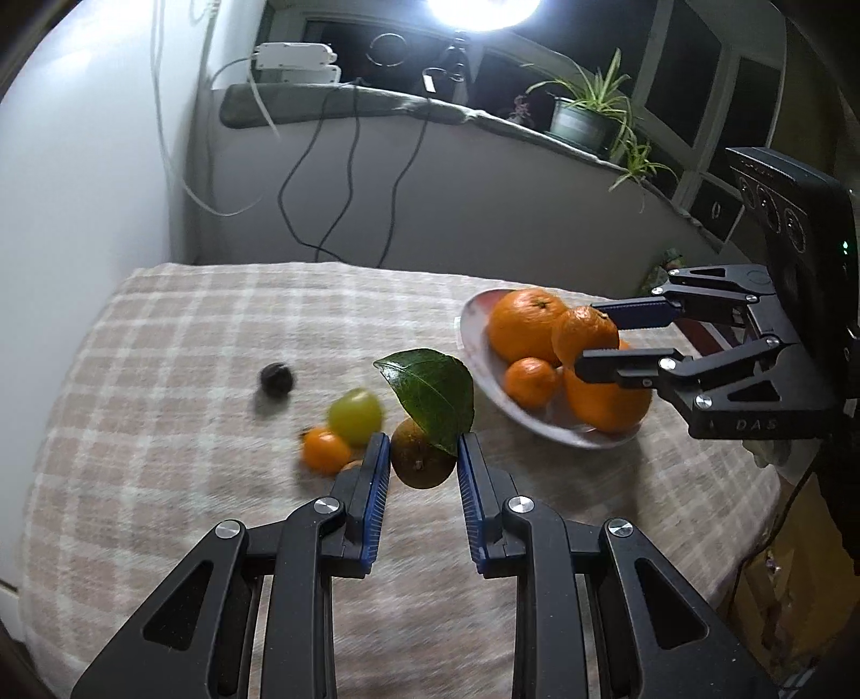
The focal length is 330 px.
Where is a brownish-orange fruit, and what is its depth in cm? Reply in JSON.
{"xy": [421, 457], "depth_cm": 11.0}
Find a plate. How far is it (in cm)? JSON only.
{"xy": [472, 321], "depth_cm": 26.2}
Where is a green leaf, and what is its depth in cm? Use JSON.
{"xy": [432, 390], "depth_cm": 10.5}
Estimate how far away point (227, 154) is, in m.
0.403
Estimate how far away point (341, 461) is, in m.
0.171
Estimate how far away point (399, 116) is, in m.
0.434
